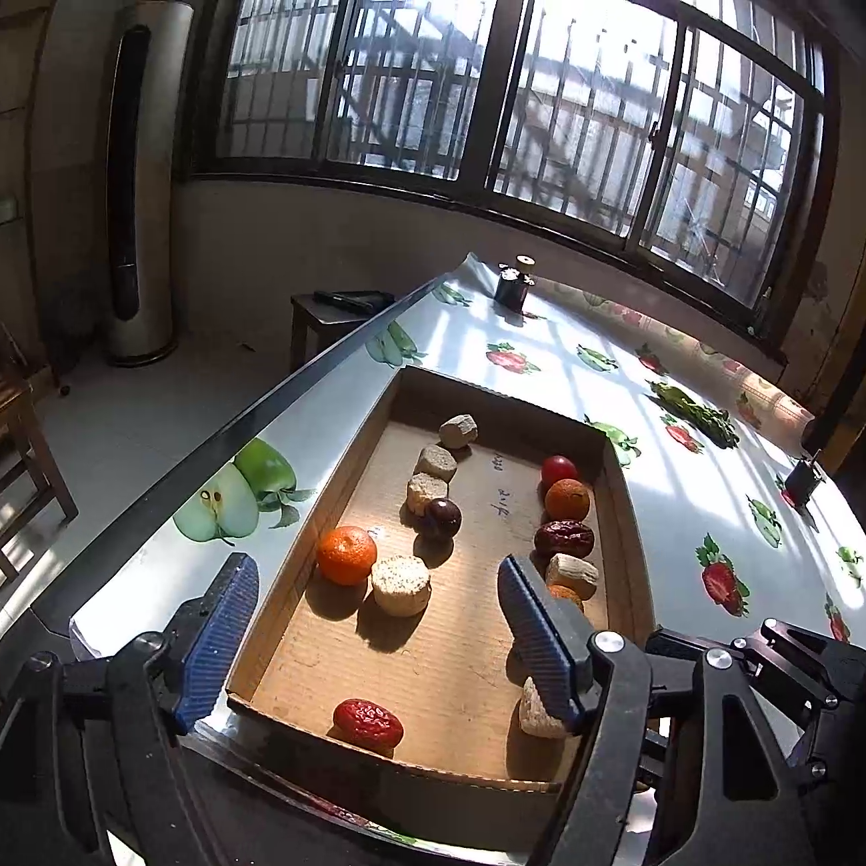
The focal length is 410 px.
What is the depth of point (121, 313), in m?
1.50
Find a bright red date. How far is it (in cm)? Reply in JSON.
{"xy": [368, 722], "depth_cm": 15.0}
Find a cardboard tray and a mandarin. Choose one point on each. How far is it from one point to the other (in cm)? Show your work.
Cardboard tray: pixel (275, 593), depth ≈ 17.7 cm
Mandarin: pixel (346, 555), depth ≈ 21.0 cm
Difference across the image ≈ 3.3 cm
Depth difference = 21.0 - 17.7 = 3.3 cm
Total distance = sqrt(difference across the image^2 + depth difference^2) = sqrt(3.3^2 + 3.3^2) = 4.7 cm
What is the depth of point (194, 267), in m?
1.70
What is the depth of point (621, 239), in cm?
114.6
